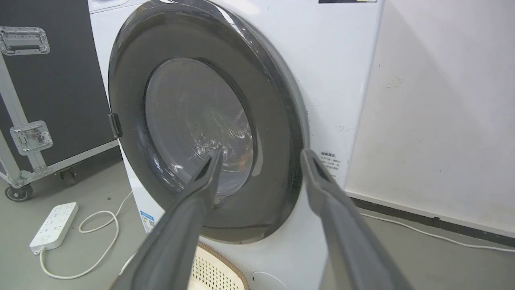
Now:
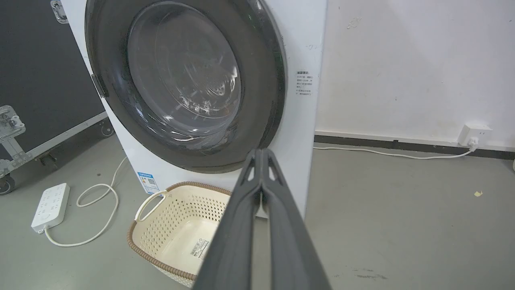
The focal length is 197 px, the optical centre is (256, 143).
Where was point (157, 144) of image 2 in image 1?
[159, 193]
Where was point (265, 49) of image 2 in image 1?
[284, 126]
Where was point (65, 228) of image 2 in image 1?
[60, 255]
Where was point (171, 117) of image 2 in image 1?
[181, 167]
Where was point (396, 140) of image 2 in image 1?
[436, 217]
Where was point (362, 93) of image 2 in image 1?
[399, 158]
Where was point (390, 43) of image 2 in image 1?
[436, 108]
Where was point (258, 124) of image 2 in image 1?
[267, 203]
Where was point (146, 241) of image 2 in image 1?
out of view
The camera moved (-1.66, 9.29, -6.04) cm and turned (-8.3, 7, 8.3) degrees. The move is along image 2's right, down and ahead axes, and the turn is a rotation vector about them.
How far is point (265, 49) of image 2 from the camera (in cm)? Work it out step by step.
In image 1: (284, 126)
Lens distortion: small
With the camera's turn undone = (284, 126) rotated by (8.3, -7, -8.3) degrees = (255, 95)
Disparity in y = 95 − 49 = 46 px
Pixels from centre = 95 − 143 = -48 px
Depth = (focal length × move down − pixels from centre × move ahead) ÷ disparity = (197 × 9.29 − (-48) × (-6.04)) ÷ 46 = (1830.13 − 289.92) ÷ 46 = 1540.21 ÷ 46 = 33.5 cm
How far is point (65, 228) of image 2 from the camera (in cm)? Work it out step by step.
In image 1: (60, 255)
Lens distortion: too large to triangulate
Depth by eye ≈ 69.1 cm
